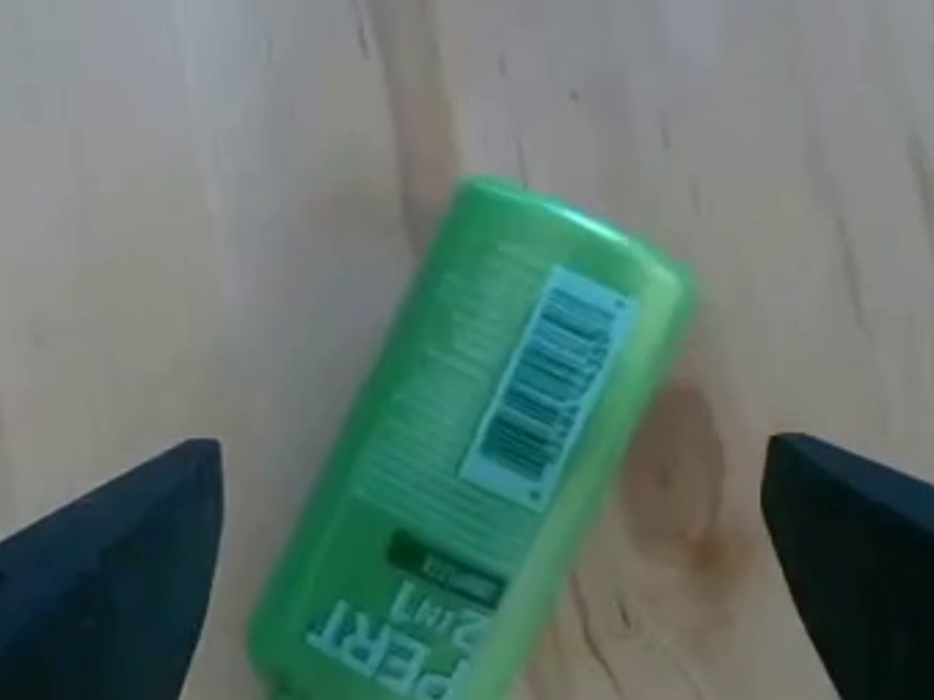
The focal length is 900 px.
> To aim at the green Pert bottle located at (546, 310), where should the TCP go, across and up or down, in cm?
right: 0.5, then up: 1.5
